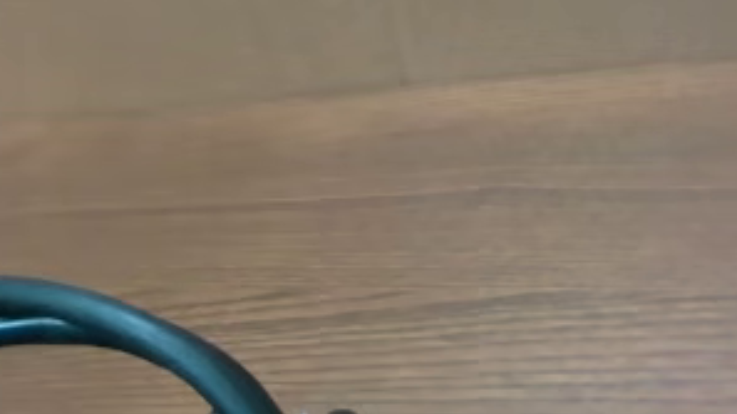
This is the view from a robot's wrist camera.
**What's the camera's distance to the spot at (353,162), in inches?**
about 24.4 inches

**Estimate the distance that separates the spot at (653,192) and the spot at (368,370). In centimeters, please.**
about 21.9 centimeters

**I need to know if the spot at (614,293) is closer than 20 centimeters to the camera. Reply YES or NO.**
NO

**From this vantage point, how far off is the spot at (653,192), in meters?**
about 0.523 meters

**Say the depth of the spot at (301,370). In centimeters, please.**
about 46.1 centimeters

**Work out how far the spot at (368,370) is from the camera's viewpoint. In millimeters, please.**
about 451 millimeters

